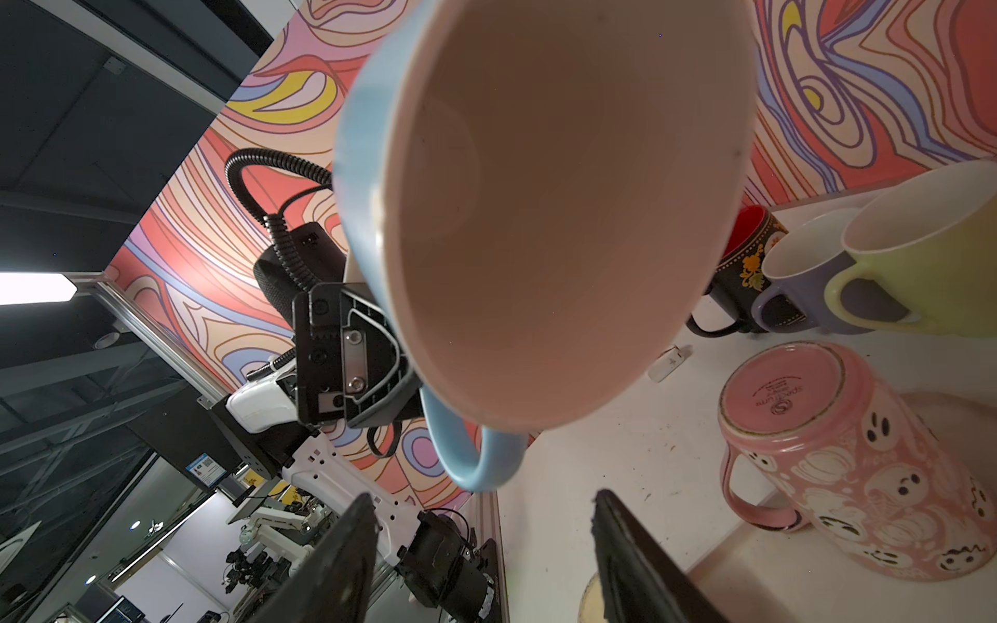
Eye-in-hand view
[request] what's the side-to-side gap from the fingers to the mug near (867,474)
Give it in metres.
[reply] right: 0.212 m
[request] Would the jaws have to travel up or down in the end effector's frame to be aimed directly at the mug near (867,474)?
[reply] down
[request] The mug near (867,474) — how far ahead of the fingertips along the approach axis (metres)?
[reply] 0.066 m
